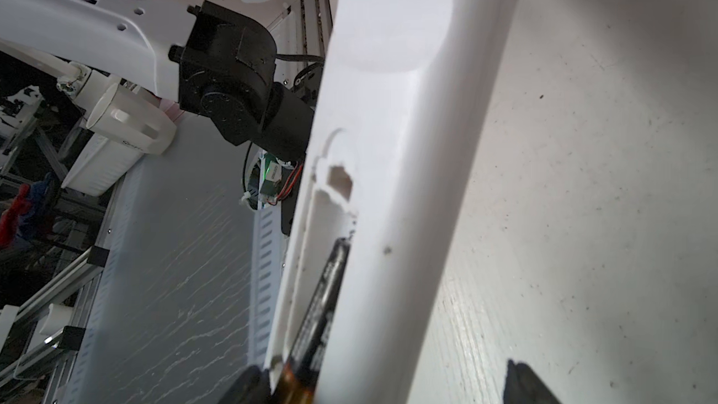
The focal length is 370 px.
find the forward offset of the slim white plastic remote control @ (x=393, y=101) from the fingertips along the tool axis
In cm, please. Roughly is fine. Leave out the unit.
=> 1
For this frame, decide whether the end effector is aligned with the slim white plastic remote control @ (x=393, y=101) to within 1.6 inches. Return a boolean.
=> false
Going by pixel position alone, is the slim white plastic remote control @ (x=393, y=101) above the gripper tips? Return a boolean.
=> true
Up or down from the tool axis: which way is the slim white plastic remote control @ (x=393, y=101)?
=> up
